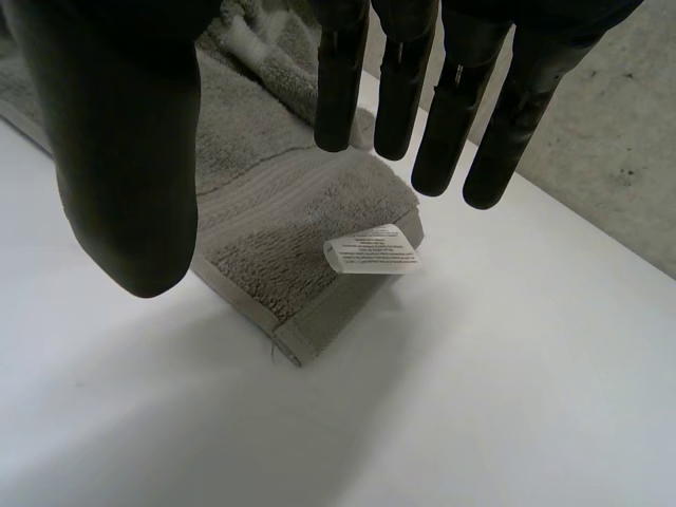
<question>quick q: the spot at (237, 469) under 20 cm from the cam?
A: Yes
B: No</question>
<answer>A</answer>
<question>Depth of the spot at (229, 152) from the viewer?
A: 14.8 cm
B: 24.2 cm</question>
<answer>B</answer>
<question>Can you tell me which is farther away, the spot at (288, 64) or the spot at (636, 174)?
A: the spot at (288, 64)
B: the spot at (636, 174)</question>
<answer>B</answer>
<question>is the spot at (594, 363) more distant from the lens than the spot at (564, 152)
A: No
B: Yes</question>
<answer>A</answer>
